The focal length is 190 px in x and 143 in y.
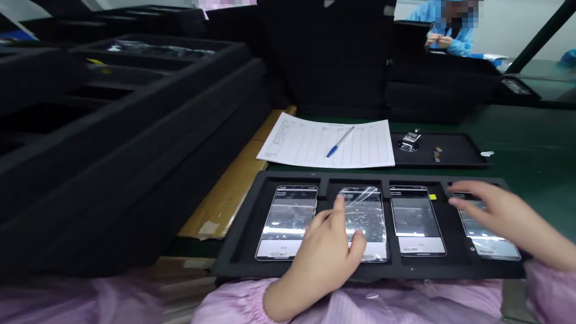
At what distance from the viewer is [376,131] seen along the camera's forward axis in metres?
0.449

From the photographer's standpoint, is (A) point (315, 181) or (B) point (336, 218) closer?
(B) point (336, 218)

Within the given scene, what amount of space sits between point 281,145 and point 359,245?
13.18 inches

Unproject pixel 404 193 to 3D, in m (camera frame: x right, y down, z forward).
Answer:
(0.210, 0.077, 0.297)

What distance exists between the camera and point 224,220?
35.2cm

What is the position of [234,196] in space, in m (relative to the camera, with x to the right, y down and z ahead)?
(-0.090, 0.084, 0.389)

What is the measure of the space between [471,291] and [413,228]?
28.8cm

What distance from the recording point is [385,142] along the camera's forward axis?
0.405 m

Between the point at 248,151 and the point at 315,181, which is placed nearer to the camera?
the point at 315,181

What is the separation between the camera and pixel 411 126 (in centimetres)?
50.8

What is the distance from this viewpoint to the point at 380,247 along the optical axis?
0.798 feet

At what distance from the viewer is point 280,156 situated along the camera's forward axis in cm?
44.2

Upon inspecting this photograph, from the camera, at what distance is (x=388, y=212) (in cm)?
28.0

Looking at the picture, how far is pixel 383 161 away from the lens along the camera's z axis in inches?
14.27

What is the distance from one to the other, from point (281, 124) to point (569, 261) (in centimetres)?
56.7

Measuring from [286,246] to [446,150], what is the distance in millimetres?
434

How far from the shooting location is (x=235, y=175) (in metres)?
0.425

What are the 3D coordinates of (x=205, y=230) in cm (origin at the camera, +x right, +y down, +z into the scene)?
(-12.3, 14.4, 34.3)

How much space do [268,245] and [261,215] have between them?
68mm

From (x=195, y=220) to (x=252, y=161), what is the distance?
6.65 inches
